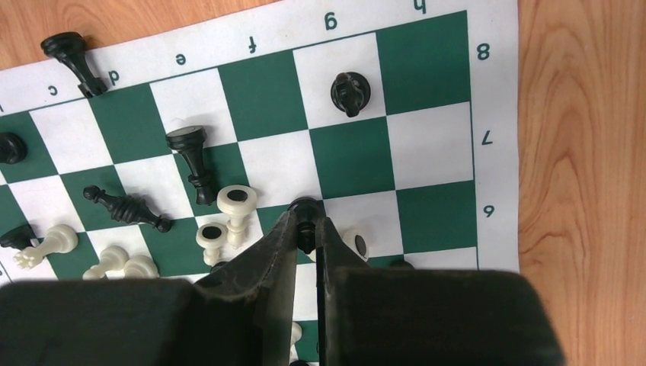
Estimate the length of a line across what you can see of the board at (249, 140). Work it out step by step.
True size ≈ 25.5 cm
Endpoints: (27, 144), (516, 136)
Apparent size = √((516 - 27)² + (144 - 136)²) = 489 px
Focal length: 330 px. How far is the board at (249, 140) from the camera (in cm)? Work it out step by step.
Distance from the camera = focal length · true size / apparent size = 330 · 25.5 / 489 = 17.2 cm
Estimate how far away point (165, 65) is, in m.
0.156
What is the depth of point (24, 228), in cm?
19.7
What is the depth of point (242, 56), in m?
0.150
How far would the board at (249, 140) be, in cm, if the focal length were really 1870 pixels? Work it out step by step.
Distance from the camera = focal length · true size / apparent size = 1870 · 25.5 / 489 = 97.5 cm
